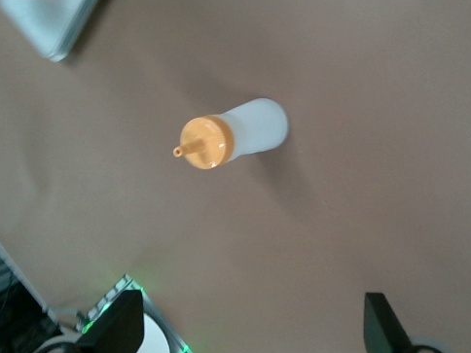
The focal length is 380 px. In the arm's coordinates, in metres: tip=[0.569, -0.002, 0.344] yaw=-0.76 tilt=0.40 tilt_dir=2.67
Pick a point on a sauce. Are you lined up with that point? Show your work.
Sauce: at (233, 134)
Going straight down, the gripper lands at: (371, 153)
Error right in the image ≈ -0.124 m
Error up in the image ≈ 0.036 m
Image right, in the arm's axes = (cos(yaw), sin(yaw)) = (cos(-0.76), sin(-0.76)) = (0.725, -0.689)
Image up, in the arm's axes = (-sin(yaw), cos(yaw)) = (0.689, 0.725)
Move = error right × image right + error up × image up = -0.124 × (0.725, -0.689) + 0.036 × (0.689, 0.725) = (-0.065, 0.112) m
Goal = tip + move = (0.569, -0.002) + (-0.065, 0.112) = (0.504, 0.110) m
Distance to move = √((-0.065)² + 0.112²) = 0.129 m
Lined up (within 0.02 m)? 0.129 ≥ 0.02, so no
